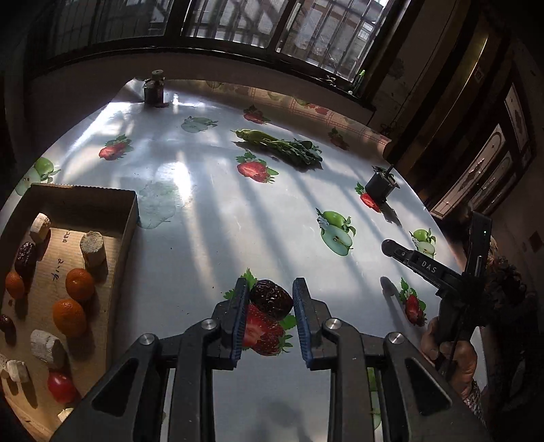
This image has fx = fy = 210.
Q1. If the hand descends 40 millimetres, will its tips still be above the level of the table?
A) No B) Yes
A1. B) Yes

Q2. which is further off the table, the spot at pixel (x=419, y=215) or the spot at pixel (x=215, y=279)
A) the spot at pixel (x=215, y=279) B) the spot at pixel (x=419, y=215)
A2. B) the spot at pixel (x=419, y=215)

